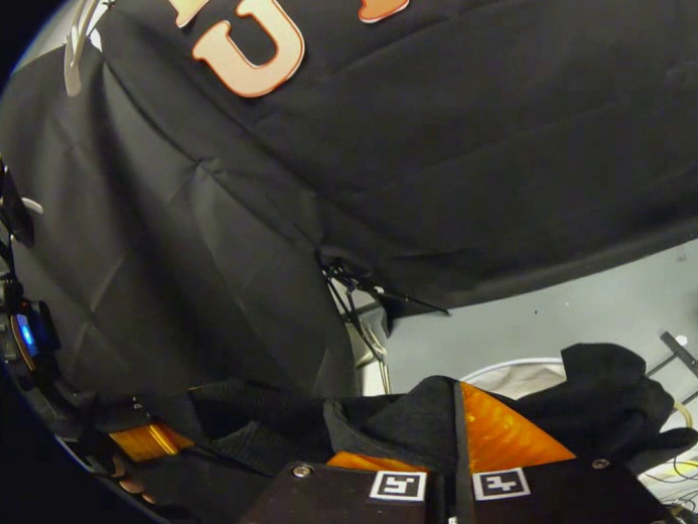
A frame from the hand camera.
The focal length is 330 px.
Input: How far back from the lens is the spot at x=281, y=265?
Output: 106.7 cm.
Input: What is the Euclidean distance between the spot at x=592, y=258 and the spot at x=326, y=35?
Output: 114.8 cm.
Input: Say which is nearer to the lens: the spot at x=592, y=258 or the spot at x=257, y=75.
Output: The spot at x=257, y=75.
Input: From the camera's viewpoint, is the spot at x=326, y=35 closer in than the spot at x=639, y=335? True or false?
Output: True.
